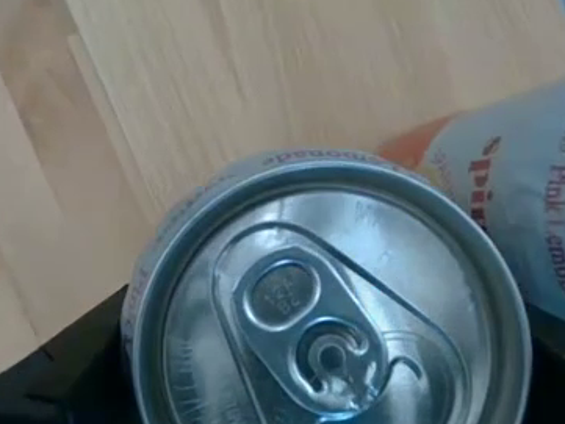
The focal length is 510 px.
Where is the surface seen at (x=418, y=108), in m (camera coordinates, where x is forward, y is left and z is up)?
(0.216, -0.056, 0.042)

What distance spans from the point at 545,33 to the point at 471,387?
0.197m

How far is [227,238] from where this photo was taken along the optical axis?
0.080 m

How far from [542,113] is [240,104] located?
0.117m

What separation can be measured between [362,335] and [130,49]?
0.158 m

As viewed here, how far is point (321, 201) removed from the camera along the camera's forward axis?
0.269ft

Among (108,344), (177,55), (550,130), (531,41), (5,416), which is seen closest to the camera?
(5,416)

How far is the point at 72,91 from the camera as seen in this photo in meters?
0.329

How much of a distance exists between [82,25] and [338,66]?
101 millimetres

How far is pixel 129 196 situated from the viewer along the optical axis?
1.098 ft

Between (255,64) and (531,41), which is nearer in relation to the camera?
(255,64)

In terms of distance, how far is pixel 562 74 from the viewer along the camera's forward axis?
0.228m

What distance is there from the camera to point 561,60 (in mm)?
228

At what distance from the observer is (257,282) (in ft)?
0.260

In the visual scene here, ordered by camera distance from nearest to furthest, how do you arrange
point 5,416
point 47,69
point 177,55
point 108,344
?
point 5,416 < point 108,344 < point 177,55 < point 47,69

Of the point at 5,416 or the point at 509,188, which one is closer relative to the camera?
the point at 5,416

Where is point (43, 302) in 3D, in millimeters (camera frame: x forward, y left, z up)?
(323, 157, -59)

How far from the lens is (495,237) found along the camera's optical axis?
4.54 inches

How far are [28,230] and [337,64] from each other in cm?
22.9

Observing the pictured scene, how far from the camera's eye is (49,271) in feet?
1.062

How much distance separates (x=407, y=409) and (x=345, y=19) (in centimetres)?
17.0

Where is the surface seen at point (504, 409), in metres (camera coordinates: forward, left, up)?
(0.080, -0.034, -0.031)

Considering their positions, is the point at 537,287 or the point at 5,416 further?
the point at 537,287
